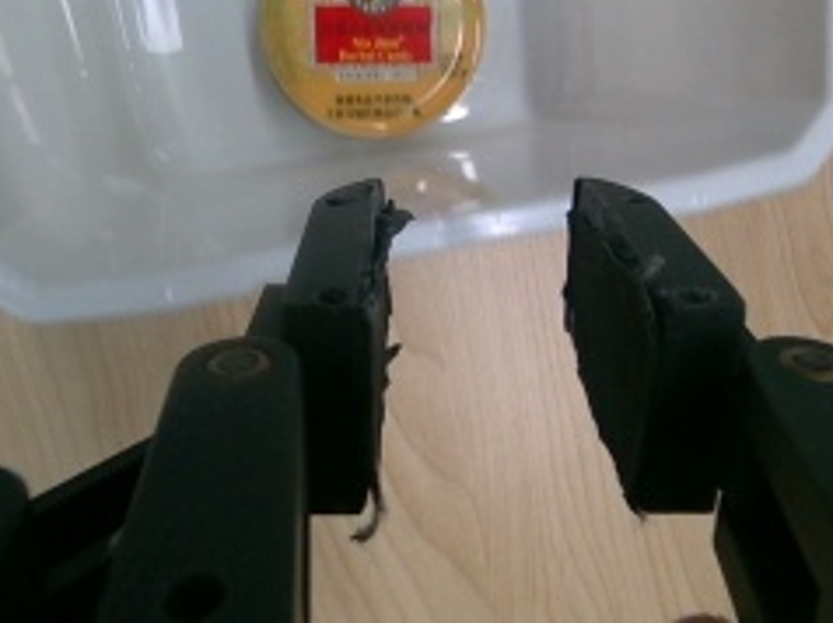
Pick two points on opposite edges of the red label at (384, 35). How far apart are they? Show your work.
Real size ~ 3.5 cm
Opposite edges: (316, 35), (432, 35)
Apparent size = 432 - 316 = 116 px
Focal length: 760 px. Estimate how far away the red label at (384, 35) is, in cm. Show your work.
Depth = focal length * real size / apparent size = 760 * 3.5 / 116 = 22.9 cm
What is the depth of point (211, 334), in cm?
26.7
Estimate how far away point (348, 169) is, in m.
0.255
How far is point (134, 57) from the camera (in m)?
0.247
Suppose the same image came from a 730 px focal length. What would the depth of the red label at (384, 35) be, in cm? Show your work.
Depth = focal length * real size / apparent size = 730 * 3.5 / 116 = 22.0 cm
